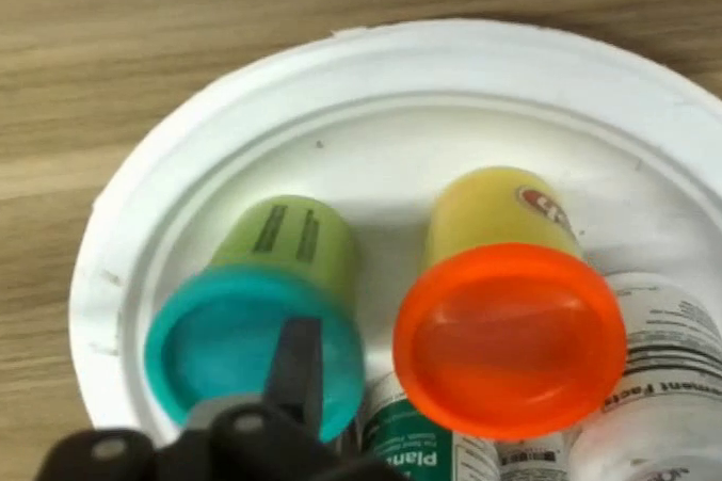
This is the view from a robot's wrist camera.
(1) Would the orange lid located at [508, 336] go between two walls 0.025 meters apart? Answer yes or no.
Solution: no
